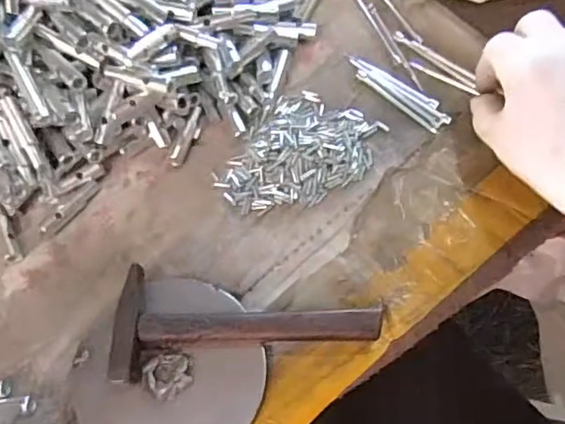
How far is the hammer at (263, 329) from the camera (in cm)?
35.6
